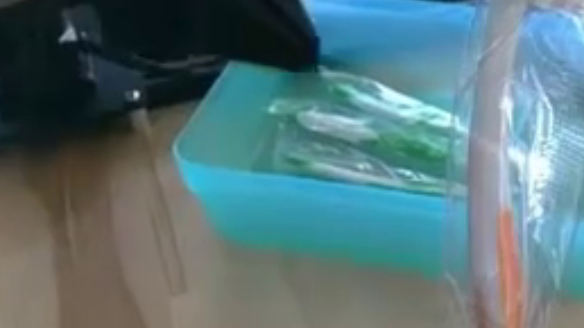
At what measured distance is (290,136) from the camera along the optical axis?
1.607ft

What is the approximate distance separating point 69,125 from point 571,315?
1.122 ft

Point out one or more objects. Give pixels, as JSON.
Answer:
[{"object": "clear crinkly wrapper", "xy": [519, 107]}]

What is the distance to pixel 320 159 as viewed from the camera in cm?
47.0

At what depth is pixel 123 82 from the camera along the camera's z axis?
0.534 metres

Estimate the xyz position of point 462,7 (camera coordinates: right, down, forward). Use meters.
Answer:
(0.119, -0.108, 0.509)

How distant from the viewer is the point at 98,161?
510mm

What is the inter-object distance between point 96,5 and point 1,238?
0.829 feet

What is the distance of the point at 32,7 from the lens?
26.0 cm

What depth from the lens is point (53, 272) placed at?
44.3 centimetres

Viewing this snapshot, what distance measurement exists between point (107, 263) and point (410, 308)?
17.6cm

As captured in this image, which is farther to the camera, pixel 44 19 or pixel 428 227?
pixel 428 227

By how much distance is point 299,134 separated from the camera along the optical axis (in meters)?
0.490

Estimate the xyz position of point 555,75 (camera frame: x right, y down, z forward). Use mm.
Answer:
(40, -14, 108)

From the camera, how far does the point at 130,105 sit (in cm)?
51.8

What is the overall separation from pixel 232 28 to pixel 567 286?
23.3 centimetres

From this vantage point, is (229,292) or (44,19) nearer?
(44,19)

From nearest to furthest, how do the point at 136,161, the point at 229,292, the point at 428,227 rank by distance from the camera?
the point at 428,227
the point at 229,292
the point at 136,161
